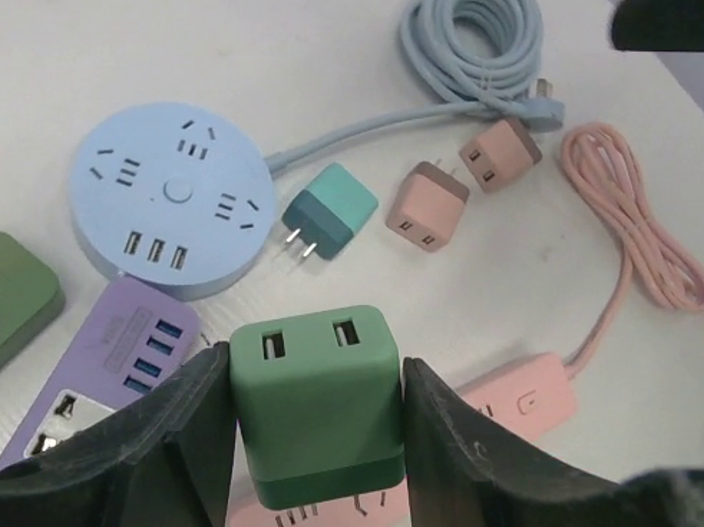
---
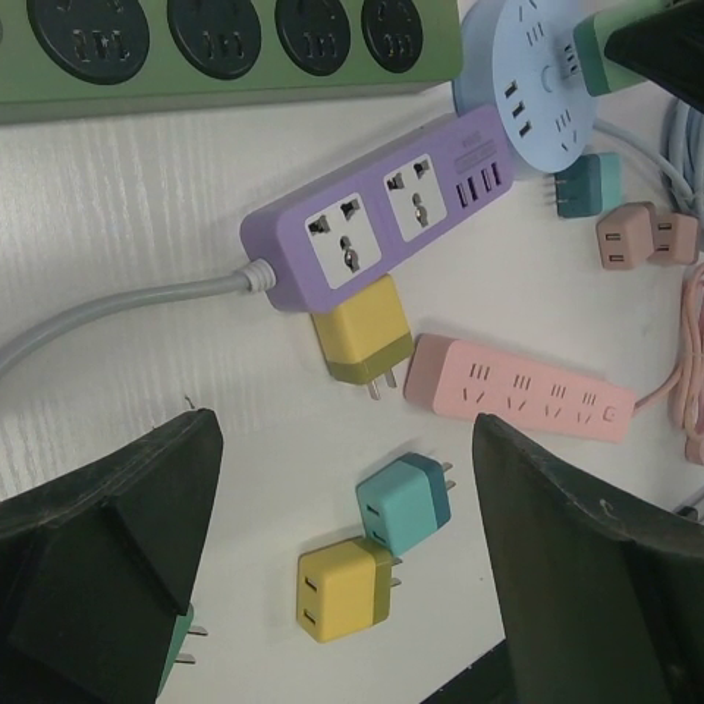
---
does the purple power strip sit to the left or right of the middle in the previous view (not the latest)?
Left
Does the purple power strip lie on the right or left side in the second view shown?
Right
